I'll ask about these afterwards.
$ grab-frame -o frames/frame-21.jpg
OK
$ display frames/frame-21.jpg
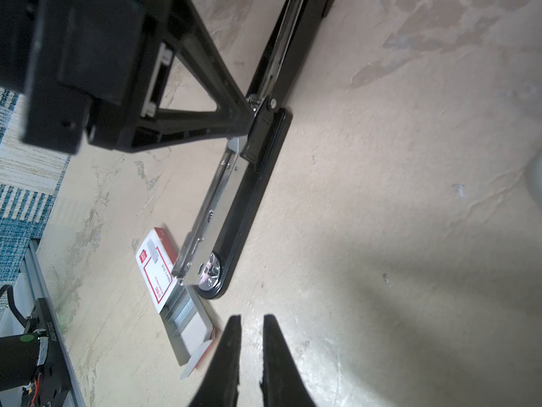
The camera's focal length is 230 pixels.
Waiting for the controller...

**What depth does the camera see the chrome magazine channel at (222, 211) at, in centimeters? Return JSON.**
{"result_cm": 16.8}

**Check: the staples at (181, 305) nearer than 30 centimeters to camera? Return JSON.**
{"result": true}

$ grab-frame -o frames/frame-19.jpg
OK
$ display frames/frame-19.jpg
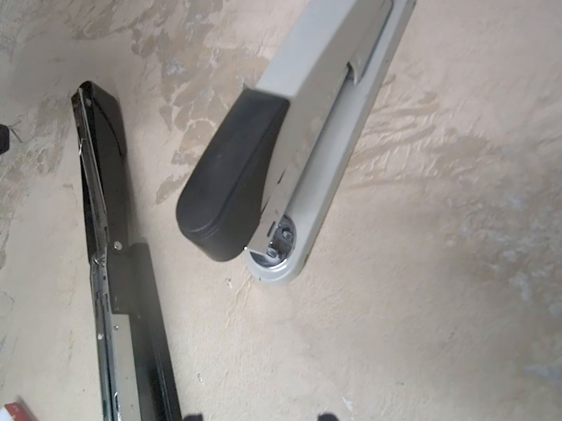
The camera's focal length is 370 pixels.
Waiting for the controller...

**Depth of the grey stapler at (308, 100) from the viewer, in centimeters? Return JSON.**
{"result_cm": 15.8}

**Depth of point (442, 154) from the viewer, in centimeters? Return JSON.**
{"result_cm": 17.0}

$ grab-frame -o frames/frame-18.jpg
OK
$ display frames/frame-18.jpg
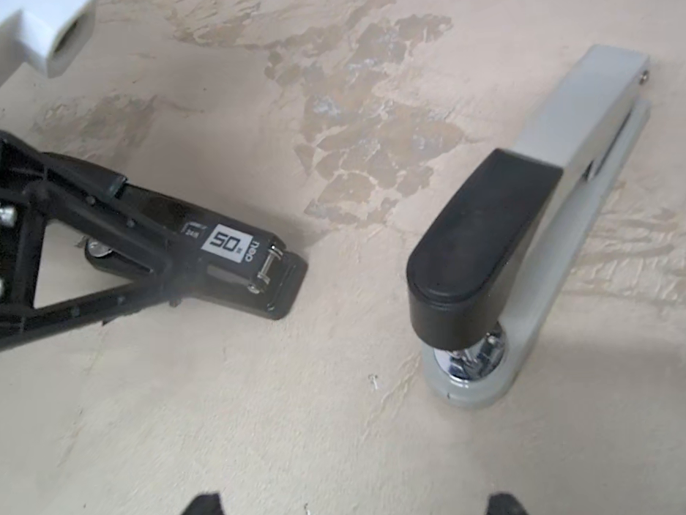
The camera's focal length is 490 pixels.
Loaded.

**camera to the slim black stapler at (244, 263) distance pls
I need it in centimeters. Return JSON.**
{"result_cm": 21.9}

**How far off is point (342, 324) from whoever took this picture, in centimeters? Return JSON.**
{"result_cm": 22.8}

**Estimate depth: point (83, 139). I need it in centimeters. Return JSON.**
{"result_cm": 37.9}

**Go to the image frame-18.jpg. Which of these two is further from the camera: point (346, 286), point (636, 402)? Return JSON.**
{"result": "point (346, 286)"}

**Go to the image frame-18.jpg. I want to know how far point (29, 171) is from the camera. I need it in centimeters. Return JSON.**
{"result_cm": 16.5}

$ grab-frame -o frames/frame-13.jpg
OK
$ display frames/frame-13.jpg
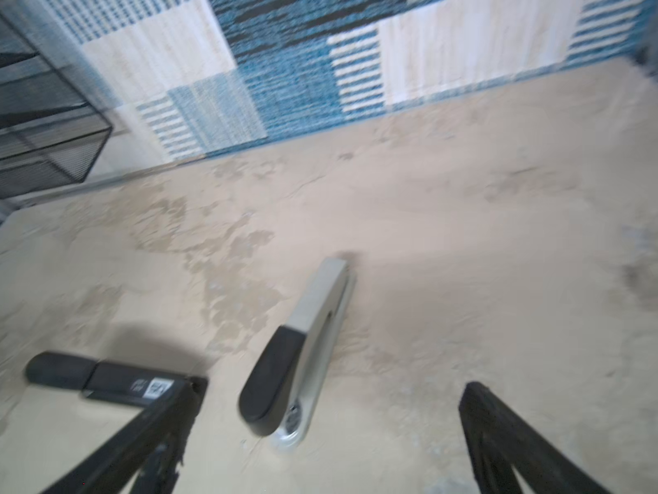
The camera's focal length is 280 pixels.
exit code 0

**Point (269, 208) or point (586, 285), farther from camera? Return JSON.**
{"result": "point (269, 208)"}

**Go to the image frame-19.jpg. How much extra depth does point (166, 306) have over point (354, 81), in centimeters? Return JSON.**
{"result_cm": 4.7}

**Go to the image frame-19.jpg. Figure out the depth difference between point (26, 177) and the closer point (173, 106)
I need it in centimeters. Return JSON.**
{"result_cm": 10.0}

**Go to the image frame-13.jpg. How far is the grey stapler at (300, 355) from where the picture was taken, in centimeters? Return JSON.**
{"result_cm": 20.8}

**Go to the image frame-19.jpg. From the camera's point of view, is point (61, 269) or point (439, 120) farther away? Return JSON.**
{"result": "point (61, 269)"}

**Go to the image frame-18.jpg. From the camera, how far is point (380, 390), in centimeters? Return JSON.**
{"result_cm": 20.8}

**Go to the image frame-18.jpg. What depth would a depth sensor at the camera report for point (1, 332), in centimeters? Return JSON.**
{"result_cm": 15.6}

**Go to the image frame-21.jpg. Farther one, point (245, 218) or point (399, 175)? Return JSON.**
{"result": "point (245, 218)"}

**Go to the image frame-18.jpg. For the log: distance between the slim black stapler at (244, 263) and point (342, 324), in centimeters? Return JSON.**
{"result_cm": 5.1}

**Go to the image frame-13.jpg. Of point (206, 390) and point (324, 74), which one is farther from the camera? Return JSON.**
{"result": "point (324, 74)"}

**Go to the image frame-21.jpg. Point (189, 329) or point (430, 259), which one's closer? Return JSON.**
{"result": "point (430, 259)"}

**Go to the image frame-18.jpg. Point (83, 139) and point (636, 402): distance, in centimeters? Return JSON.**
{"result_cm": 38.8}

